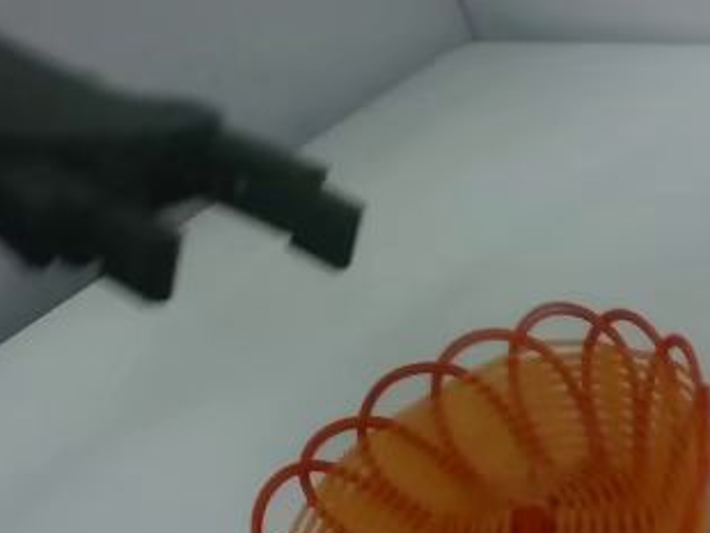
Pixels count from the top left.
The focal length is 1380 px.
Prompt: What's the spatial distance between the surface at (438, 300) and the surface at (479, 108)?
Response: 25.1 cm

Prompt: What's the spatial distance between the surface at (356, 90) and the surface at (685, 531)?
Response: 65.5 cm

Prompt: What's the spatial distance between the surface at (388, 504) and the surface at (140, 454)?
Response: 21.1 cm

Prompt: Guess how far the surface at (140, 454) is from the lens.
Response: 63.2 cm

Prompt: Is the distance from the camera to the surface at (479, 108) smaller than the distance from the camera to the surface at (685, 531)? Return a boolean.
Response: false

Prompt: How far is the surface at (438, 300) from me, looking through this camera?
Response: 62.3 cm

Prompt: the depth at the surface at (275, 323)?
Response: 69.2 cm

